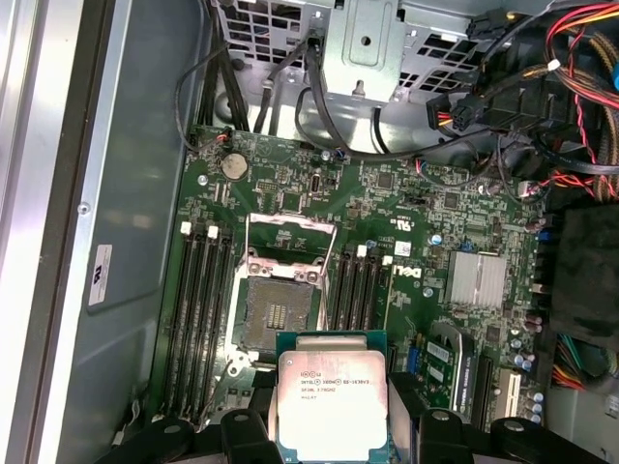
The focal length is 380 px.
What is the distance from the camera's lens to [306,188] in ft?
1.02

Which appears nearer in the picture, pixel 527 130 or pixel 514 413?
pixel 527 130

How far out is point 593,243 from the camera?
268 millimetres

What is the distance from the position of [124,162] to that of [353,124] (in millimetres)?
197

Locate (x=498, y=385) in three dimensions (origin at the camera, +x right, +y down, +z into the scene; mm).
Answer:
(157, 123, 315)

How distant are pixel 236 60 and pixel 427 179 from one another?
0.617ft

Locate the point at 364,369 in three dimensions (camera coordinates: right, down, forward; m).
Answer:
(0.020, 0.049, 0.141)

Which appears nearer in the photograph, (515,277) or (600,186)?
(600,186)

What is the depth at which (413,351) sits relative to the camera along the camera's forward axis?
1.012 feet

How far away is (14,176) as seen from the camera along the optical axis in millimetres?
308

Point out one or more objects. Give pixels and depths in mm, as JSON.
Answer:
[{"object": "cpu", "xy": [331, 388], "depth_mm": 140}]

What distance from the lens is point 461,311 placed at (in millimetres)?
317

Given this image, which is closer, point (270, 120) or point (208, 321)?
point (208, 321)

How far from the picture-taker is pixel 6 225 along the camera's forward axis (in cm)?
30.7

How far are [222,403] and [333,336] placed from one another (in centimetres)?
19.1

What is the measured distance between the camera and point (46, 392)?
0.15 metres

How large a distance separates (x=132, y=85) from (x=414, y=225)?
0.23 meters

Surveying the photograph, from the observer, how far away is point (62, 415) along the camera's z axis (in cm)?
15.1
